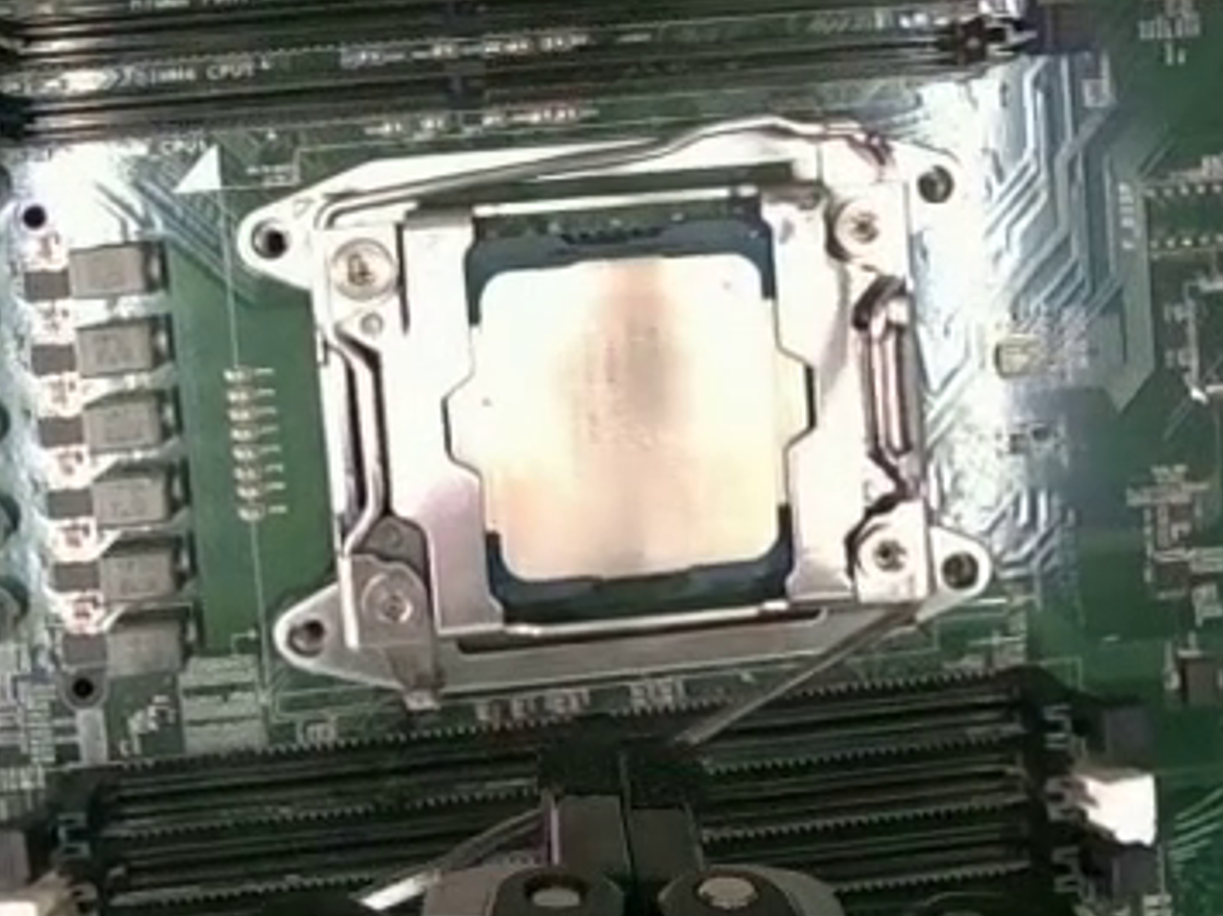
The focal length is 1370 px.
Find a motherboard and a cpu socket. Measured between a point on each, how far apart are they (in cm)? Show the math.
Motherboard: at (149, 328), depth ≈ 18.6 cm
Cpu socket: at (618, 363), depth ≈ 18.8 cm
Offset across the image ≈ 6.4 cm
Depth offset = 18.8 − 18.6 = 0.2 cm
Straight-line distance = √(offset across the image² + depth offset²) = √(6.4² + 0.2²) = 6.4 cm
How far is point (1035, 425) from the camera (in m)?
0.201
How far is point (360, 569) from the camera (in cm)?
19.0
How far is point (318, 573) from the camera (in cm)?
19.5
